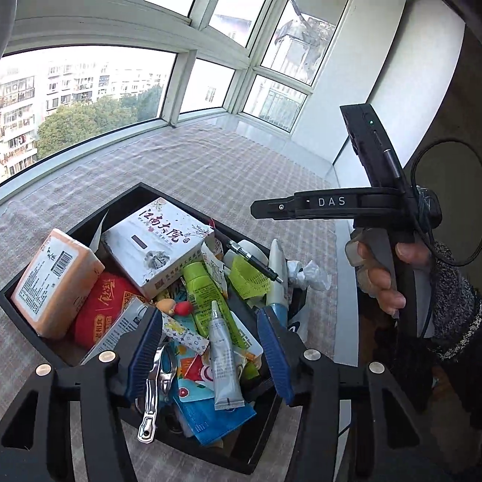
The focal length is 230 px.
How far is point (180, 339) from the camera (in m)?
0.222
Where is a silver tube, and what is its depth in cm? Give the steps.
Position in the image: (224, 356)
Endpoints: (209, 356), (235, 354)
Apparent size = √((235 - 209)² + (356 - 354)²) = 26 px
Real size ≈ 2.7 cm
Depth = focal length · real size / apparent size = 230 · 2.7 / 26 = 23.9 cm
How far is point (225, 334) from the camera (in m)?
0.239
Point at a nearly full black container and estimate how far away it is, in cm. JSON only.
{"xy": [29, 334], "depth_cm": 17.4}
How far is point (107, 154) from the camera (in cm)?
53.7
